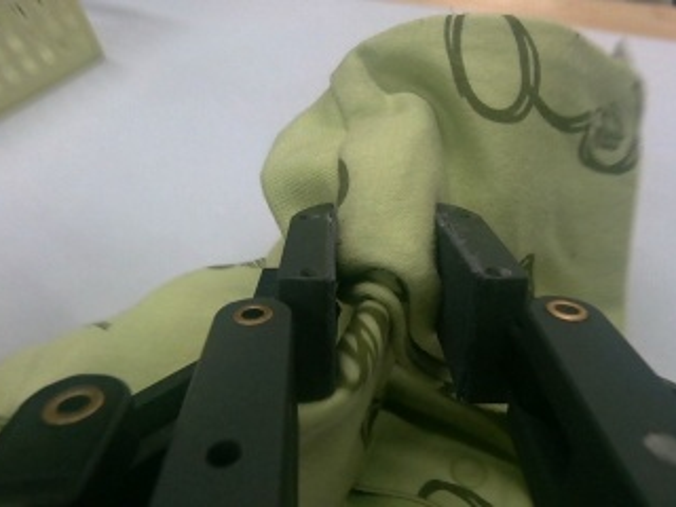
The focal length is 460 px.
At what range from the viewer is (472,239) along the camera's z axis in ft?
0.294

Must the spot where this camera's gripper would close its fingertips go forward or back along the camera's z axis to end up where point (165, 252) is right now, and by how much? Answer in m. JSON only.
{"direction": "forward", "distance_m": 0.108}

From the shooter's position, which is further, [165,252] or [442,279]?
[165,252]

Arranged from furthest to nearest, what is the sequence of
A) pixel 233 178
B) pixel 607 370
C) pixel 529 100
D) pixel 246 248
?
pixel 233 178, pixel 246 248, pixel 529 100, pixel 607 370

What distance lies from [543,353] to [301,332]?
3.9 cm

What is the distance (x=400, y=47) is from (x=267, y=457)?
0.113 m

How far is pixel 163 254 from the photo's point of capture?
21.9cm

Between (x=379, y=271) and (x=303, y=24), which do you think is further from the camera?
(x=303, y=24)

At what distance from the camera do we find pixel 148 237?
0.229 metres

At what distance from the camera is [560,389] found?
2.39 inches

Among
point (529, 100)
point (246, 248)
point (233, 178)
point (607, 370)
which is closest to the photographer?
point (607, 370)

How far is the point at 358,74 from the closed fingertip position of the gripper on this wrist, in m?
0.062

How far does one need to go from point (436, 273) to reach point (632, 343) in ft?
0.350

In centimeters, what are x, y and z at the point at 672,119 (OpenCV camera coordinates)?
(17.6, -7.1, 23.5)

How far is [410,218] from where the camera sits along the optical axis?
101 millimetres

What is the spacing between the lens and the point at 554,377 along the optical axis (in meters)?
0.063

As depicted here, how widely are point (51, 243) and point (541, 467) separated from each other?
0.247 metres

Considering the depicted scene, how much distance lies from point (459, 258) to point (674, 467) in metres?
0.046

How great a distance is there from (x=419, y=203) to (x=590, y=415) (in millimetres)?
59

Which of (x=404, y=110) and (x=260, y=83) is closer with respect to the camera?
(x=404, y=110)

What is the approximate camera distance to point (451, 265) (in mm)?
90

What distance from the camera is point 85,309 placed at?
201 mm

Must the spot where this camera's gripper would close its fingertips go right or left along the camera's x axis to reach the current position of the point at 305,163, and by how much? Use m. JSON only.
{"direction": "left", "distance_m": 0.021}

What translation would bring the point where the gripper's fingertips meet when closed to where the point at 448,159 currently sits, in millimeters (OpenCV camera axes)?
(19, -32, 13)

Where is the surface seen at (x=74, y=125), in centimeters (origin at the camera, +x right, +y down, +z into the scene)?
(-17.8, -8.7, 31.3)

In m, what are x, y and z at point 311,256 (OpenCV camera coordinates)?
(-0.005, 0.001, 0.086)

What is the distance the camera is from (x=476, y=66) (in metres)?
0.119
